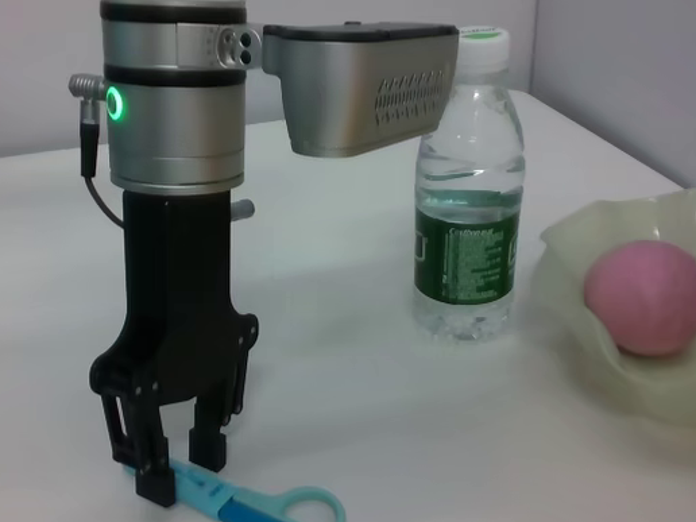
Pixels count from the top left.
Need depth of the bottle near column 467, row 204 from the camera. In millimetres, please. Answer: 453 millimetres.
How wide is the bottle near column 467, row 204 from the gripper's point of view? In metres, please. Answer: 0.06 metres.
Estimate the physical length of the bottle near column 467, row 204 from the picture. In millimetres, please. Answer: 181 millimetres.
